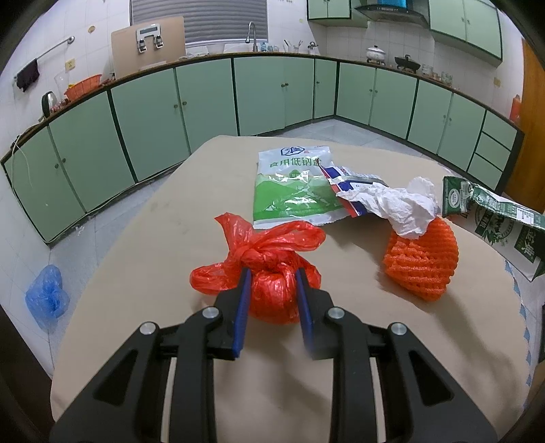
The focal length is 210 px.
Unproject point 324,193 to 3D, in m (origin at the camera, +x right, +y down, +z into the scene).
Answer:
(0.063, -0.038, 0.251)

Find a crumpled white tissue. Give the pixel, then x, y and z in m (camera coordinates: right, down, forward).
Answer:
(405, 206), at (0.123, -0.016, 0.166)

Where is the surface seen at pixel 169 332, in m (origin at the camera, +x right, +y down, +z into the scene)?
(-0.042, 0.044, 0.068)

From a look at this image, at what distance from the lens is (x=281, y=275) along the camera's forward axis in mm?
118

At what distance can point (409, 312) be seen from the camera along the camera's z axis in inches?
5.83

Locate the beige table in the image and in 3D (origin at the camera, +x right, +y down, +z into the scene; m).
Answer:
[164, 239], at (-0.129, 0.018, 0.222)

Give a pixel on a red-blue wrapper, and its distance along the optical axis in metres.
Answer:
(351, 184), 0.213 metres

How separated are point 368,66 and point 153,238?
242.5 centimetres

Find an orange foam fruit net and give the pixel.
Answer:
[421,261]

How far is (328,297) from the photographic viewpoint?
9.1cm

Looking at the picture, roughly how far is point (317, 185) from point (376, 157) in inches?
7.77

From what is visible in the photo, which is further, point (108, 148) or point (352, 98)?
point (352, 98)

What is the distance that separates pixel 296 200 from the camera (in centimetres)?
24.7

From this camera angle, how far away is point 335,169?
23.8 cm

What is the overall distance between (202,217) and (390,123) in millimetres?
2275

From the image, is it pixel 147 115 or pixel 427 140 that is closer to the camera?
pixel 147 115

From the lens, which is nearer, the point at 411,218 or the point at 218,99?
the point at 411,218

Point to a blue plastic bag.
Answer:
[48, 296]

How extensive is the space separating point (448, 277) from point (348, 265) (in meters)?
0.10

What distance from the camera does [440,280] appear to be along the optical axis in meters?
0.14

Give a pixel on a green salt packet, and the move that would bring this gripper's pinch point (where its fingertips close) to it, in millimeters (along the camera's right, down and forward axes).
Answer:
(293, 187), offset (25, -79, 128)

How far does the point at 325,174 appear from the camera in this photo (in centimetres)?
23.2

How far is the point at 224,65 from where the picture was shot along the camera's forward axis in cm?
114.9
